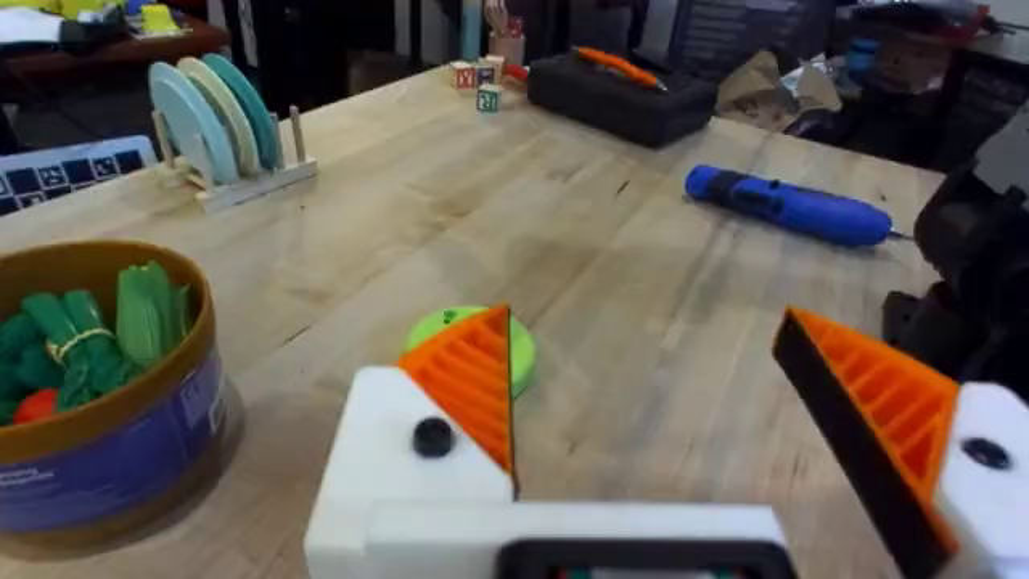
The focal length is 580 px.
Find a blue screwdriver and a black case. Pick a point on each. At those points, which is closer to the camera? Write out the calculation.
Blue screwdriver: at (788, 208), depth ~ 60.6 cm
Black case: at (619, 89), depth ~ 79.5 cm
Comparison: 60.6 < 79.5
Answer: blue screwdriver
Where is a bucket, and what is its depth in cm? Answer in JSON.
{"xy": [97, 410], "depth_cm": 23.3}
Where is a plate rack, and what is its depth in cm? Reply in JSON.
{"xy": [248, 193], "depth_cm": 56.9}
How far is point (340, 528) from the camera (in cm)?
14.4
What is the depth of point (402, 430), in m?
0.166
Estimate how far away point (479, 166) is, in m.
0.685
